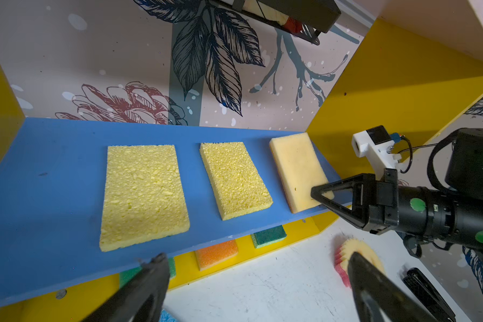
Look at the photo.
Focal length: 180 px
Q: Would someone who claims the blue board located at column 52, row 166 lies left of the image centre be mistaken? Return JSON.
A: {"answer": "no"}
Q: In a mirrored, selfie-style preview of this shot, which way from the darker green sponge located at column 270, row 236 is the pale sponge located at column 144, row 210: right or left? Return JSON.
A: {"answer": "right"}
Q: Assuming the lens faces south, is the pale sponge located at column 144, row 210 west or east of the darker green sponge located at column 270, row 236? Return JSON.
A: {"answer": "east"}
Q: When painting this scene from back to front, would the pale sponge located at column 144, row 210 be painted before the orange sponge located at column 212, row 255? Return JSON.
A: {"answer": "no"}
